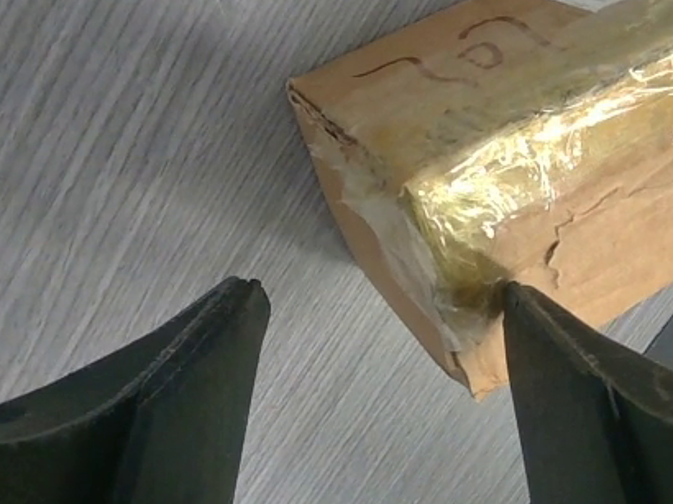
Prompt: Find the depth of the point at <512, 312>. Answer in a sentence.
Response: The range from the camera to the point at <512, 312> is 13.0 centimeters.

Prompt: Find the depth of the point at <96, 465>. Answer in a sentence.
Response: The range from the camera to the point at <96, 465> is 6.8 centimeters.

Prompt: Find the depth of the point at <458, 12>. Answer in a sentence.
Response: The range from the camera to the point at <458, 12> is 17.8 centimeters.

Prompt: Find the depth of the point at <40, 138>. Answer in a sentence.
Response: The range from the camera to the point at <40, 138> is 16.2 centimeters.

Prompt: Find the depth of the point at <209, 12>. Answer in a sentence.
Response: The range from the camera to the point at <209, 12> is 16.2 centimeters.

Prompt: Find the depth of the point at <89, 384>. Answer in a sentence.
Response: The range from the camera to the point at <89, 384> is 8.8 centimeters.

